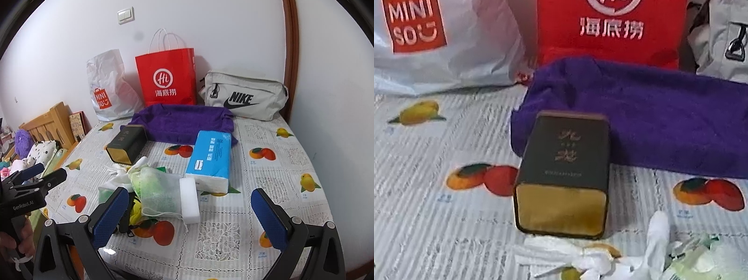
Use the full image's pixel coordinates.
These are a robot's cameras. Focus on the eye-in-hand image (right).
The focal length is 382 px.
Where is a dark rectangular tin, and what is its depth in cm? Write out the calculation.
Location: (564, 175)
Edge pixels: (518, 171), (609, 178)
Span in the image = √((609 − 518)² + (178 − 171)²) = 91 px
True span ≈ 7.8 cm
Distance = focal length × true span / span in the image = 382 × 7.8 / 91 = 32.7 cm
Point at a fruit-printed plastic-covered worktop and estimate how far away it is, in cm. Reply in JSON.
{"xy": [440, 225], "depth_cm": 35.3}
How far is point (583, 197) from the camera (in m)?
0.320
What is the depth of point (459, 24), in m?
0.454
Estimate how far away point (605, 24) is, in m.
0.546
